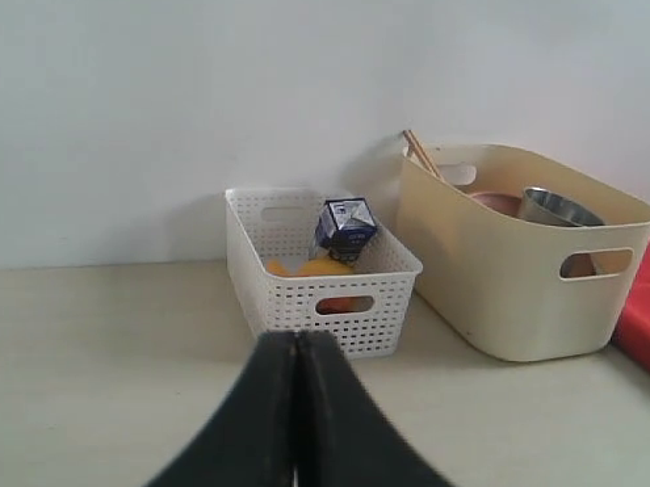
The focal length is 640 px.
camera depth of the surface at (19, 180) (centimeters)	62.9
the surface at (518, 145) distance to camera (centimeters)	78.9
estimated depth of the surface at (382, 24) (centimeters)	66.8
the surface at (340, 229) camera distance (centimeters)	62.3
